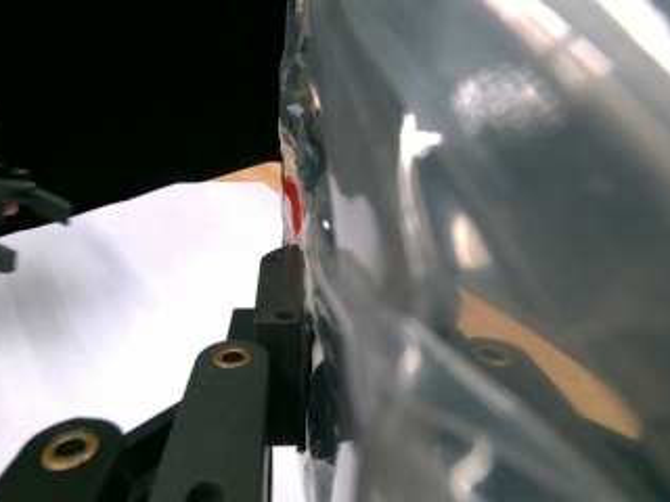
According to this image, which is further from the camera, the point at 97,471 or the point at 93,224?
the point at 93,224

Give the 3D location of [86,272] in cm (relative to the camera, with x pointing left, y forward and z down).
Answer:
(28.0, 49.0, 2.5)

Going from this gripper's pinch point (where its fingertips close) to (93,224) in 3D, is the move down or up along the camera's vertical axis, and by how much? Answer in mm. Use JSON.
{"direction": "up", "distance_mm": 41}

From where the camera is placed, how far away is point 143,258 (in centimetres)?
51.8

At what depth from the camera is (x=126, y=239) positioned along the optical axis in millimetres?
542

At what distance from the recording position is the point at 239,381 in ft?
0.227

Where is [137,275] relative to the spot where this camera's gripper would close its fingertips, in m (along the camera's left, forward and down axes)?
(0.222, 0.382, 0.021)

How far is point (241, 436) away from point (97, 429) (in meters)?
0.020

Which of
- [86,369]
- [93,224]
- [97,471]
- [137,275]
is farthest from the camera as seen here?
[93,224]

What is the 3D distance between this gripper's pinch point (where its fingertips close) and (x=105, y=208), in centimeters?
57.5

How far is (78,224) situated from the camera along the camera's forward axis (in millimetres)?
560

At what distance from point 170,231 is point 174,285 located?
0.343 feet

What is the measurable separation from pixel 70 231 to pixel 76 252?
0.159 ft

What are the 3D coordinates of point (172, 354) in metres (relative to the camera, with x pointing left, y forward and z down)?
(0.152, 0.414, 0.097)

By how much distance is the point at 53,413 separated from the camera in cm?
35.7

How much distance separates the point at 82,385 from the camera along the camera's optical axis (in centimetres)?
37.9

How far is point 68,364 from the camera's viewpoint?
0.394 m

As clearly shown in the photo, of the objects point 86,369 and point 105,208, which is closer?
point 86,369

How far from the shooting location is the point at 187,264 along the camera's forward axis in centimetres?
51.5

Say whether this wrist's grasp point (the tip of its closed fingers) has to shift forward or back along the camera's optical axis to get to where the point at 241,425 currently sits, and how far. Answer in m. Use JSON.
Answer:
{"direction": "back", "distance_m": 0.052}

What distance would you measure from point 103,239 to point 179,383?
0.247 meters

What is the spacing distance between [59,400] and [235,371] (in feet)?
1.255

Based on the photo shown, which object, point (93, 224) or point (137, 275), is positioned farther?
point (93, 224)

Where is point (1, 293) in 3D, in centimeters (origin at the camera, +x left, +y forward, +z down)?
(35.7, 45.4, 4.6)

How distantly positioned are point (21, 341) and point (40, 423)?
101mm

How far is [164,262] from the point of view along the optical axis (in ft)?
1.688

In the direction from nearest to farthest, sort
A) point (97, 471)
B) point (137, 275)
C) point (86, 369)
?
point (97, 471), point (86, 369), point (137, 275)
